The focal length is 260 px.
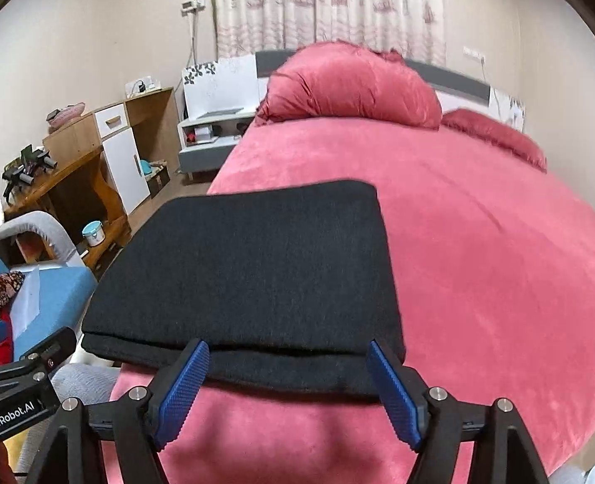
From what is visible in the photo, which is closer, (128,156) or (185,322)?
(185,322)

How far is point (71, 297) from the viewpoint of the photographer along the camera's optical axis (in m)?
0.444

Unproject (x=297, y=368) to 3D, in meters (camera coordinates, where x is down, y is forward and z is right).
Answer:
(0.091, 0.170, 0.001)

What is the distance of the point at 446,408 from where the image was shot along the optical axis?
5.9cm

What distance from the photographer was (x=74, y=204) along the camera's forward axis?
3.239ft

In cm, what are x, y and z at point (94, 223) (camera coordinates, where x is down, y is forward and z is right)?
(-11.9, 94.0, -95.3)

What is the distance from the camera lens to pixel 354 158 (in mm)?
590

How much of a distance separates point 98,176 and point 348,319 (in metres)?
1.324

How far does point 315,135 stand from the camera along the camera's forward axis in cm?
77.8

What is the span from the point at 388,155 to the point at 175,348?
25.33 inches

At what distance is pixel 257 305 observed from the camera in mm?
203

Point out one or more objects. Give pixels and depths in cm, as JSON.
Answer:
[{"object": "pink bed", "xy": [501, 271], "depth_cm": 27.9}, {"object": "dark grey garment", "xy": [243, 271], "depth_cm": 23.3}]

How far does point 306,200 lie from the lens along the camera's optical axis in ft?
1.025

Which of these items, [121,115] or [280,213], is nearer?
[280,213]

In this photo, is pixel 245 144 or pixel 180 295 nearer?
pixel 180 295

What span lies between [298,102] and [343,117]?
21.5 cm

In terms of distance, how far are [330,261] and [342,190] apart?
0.405 feet

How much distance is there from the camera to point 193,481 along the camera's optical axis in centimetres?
11.9
